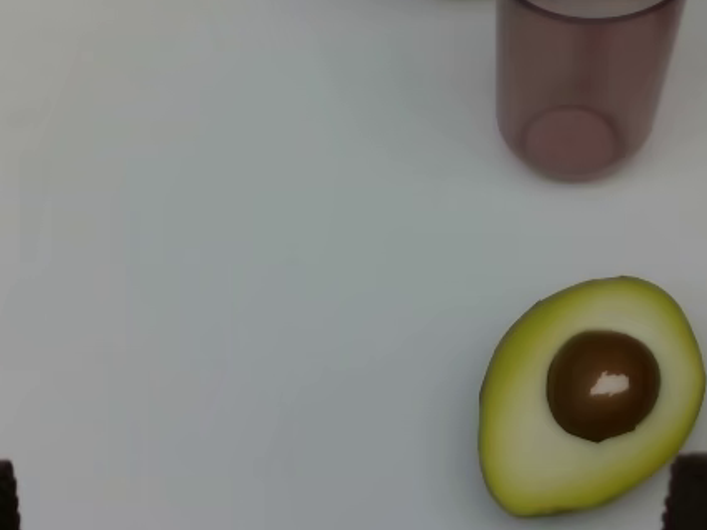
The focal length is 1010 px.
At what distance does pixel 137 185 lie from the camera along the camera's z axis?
0.403 m

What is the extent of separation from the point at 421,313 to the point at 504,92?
0.281ft

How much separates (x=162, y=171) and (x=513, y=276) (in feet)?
0.480

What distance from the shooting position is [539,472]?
0.969 ft

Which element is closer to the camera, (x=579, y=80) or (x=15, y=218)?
(x=579, y=80)

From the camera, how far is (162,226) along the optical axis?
0.391 metres

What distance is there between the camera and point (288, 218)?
390 mm

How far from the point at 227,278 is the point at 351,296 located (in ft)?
0.157

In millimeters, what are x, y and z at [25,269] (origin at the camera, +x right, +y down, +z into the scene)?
(-126, 2, 384)

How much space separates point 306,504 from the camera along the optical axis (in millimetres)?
328

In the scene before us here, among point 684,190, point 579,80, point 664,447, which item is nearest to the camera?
point 664,447

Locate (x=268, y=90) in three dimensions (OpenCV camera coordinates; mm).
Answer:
(-36, -74, 426)

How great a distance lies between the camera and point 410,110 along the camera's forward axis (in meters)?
0.415

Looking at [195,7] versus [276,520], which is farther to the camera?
[195,7]

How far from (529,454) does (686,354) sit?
2.16 inches

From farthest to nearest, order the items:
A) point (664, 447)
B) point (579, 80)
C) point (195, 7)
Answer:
1. point (195, 7)
2. point (579, 80)
3. point (664, 447)

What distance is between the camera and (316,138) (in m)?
0.410

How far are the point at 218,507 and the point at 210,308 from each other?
0.075 meters

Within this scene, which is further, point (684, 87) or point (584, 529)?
point (684, 87)

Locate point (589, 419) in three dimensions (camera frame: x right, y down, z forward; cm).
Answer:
(6.7, 4.4, 29.4)

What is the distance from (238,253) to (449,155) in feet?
0.304

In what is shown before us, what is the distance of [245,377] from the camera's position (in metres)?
0.354

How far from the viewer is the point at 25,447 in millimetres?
345
